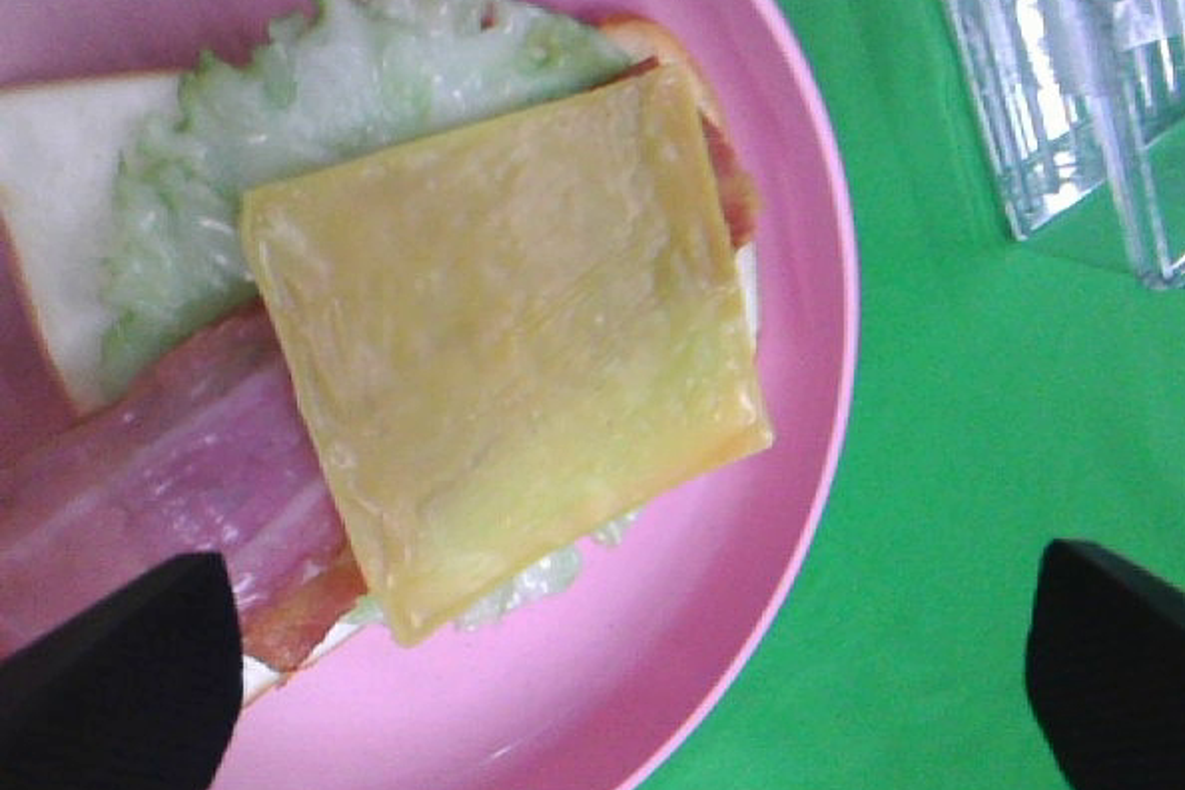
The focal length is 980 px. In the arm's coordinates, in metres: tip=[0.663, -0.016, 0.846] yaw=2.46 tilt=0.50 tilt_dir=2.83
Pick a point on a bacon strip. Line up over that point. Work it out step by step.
Bacon strip: pixel (182, 471)
Spot straight below the gripper: (440, 450)
Gap right in the image ≈ -0.045 m
Gap up in the image ≈ 0.000 m
Image right, in the arm's axes = (cos(yaw), sin(yaw)) = (cos(2.46), sin(2.46)) = (-0.777, 0.630)
Image up, in the arm's axes = (-sin(yaw), cos(yaw)) = (-0.630, -0.777)
Move = gap right · image right + gap up · image up = -0.045 · (-0.777, 0.630) + 0.000 · (-0.630, -0.777) = (0.035, -0.028) m
Target = tip + move = (0.663, -0.016) + (0.035, -0.028) = (0.698, -0.044) m
Distance to move = √(0.035² + (-0.028)²) = 0.045 m
Lined up to begin with (within 0.02 m)? 0.045 ≥ 0.02, so no
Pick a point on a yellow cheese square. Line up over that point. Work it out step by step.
Yellow cheese square: pixel (509, 342)
Spot straight below the gripper: (440, 450)
Gap right in the image ≈ 0.015 m
Gap up in the image ≈ 0.020 m
Image right, in the arm's axes = (cos(yaw), sin(yaw)) = (cos(2.46), sin(2.46)) = (-0.777, 0.630)
Image up, in the arm's axes = (-sin(yaw), cos(yaw)) = (-0.630, -0.777)
Move = gap right · image right + gap up · image up = 0.015 · (-0.777, 0.630) + 0.020 · (-0.630, -0.777) = (-0.024, -0.006) m
Target = tip + move = (0.663, -0.016) + (-0.024, -0.006) = (0.639, -0.022) m
Distance to move = √((-0.024)² + (-0.006)²) = 0.025 m
Lined up to begin with (within 0.02 m)? 0.025 ≥ 0.02, so no
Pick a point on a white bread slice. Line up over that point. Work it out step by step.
White bread slice: pixel (50, 184)
Spot straight below the gripper: (440, 450)
Gap right in the image ≈ -0.060 m
Gap up in the image ≈ 0.049 m
Image right, in the arm's axes = (cos(yaw), sin(yaw)) = (cos(2.46), sin(2.46)) = (-0.777, 0.630)
Image up, in the arm's axes = (-sin(yaw), cos(yaw)) = (-0.630, -0.777)
Move = gap right · image right + gap up · image up = -0.060 · (-0.777, 0.630) + 0.049 · (-0.630, -0.777) = (0.016, -0.076) m
Target = tip + move = (0.663, -0.016) + (0.016, -0.076) = (0.679, -0.092) m
Distance to move = √(0.016² + (-0.076)²) = 0.078 m
Lined up to begin with (within 0.02 m)? 0.078 ≥ 0.02, so no
